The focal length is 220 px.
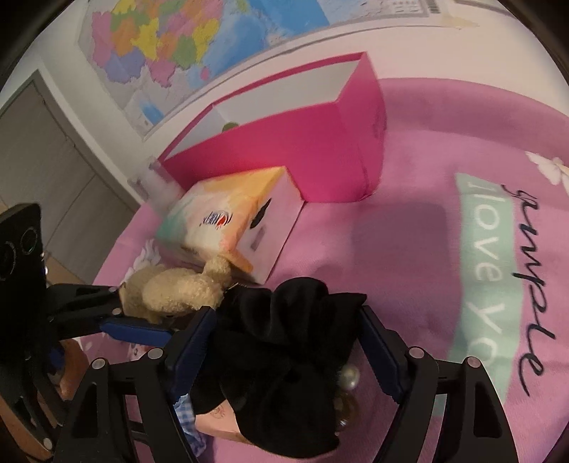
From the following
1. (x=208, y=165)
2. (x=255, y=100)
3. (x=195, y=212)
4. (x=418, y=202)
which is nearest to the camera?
(x=418, y=202)

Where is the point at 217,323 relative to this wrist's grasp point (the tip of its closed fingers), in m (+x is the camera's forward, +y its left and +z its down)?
(-0.020, 0.038, 0.003)

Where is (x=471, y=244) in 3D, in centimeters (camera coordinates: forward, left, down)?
(10.9, -12.4, -0.4)

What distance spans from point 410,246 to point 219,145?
17.4 cm

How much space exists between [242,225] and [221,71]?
1.213 ft

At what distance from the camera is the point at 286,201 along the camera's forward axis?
0.585 ft

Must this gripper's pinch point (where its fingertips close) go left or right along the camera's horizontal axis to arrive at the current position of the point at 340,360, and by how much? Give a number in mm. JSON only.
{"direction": "right", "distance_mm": 26}

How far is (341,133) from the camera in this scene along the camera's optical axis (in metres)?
0.124

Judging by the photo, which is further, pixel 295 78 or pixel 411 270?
pixel 295 78

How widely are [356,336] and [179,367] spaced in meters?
0.085

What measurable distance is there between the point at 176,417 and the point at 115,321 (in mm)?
100

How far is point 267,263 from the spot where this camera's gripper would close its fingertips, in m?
0.049

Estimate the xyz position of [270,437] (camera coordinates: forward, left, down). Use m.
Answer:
(0.074, 0.007, 0.086)

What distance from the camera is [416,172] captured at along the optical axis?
0.541 ft

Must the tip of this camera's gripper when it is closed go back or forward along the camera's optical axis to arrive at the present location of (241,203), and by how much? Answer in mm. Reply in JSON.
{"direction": "forward", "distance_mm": 22}

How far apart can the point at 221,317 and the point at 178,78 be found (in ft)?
1.722

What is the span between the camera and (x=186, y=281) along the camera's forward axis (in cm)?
12.7

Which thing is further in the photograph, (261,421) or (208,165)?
(208,165)

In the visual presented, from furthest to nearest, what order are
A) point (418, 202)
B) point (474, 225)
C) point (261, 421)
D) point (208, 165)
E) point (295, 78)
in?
point (295, 78)
point (208, 165)
point (418, 202)
point (474, 225)
point (261, 421)

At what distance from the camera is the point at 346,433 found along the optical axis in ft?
0.276

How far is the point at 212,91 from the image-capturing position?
35.4 cm

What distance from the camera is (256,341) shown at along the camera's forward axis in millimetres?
100

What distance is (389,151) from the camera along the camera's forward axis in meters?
0.196

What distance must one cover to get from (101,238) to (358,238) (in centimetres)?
153.6

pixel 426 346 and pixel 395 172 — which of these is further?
pixel 395 172

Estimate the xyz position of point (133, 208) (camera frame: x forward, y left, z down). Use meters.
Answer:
(1.229, 1.049, -0.286)

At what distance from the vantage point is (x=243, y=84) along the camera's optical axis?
1.044 feet
